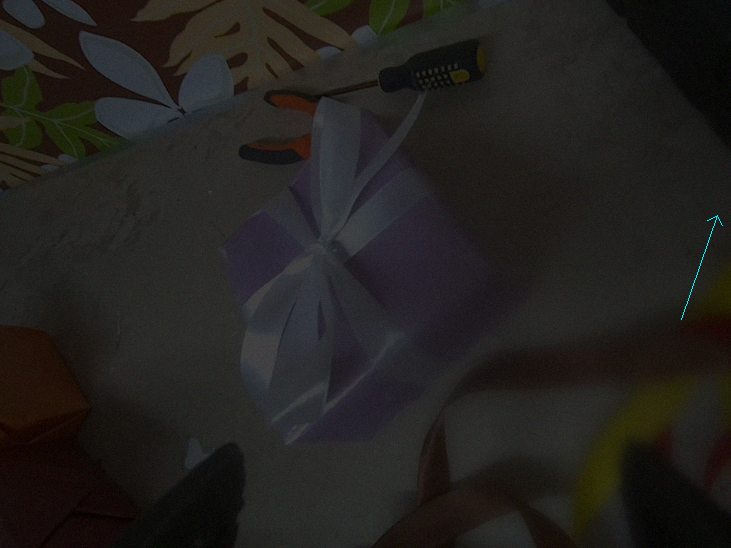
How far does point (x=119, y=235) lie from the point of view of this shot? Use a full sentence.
From the lens, point (x=119, y=235) is about 48.4 cm away.
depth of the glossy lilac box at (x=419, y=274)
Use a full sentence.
The glossy lilac box at (x=419, y=274) appears at a camera distance of 18.4 cm.
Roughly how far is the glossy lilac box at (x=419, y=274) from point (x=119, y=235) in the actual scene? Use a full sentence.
The distance of the glossy lilac box at (x=419, y=274) from point (x=119, y=235) is about 42.5 cm.
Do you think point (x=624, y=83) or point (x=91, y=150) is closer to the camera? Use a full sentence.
Measured from the camera, the closer of point (x=624, y=83) and point (x=91, y=150) is point (x=624, y=83).
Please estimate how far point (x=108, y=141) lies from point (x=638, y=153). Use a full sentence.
The Euclidean distance from point (x=108, y=141) to point (x=638, y=153) measures 65.6 cm.
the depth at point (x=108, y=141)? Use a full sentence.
Relative to the camera, point (x=108, y=141) sits at a depth of 59.3 cm.
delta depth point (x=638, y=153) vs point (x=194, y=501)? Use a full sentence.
Behind point (x=194, y=501), at a greater camera distance, sits point (x=638, y=153), by 12.7 cm.
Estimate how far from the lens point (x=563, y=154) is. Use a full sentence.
Looking through the camera, point (x=563, y=154) is about 23.7 cm away.
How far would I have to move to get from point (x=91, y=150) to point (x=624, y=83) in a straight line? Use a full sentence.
distance from point (x=91, y=150) to point (x=624, y=83) is roughly 68.8 cm
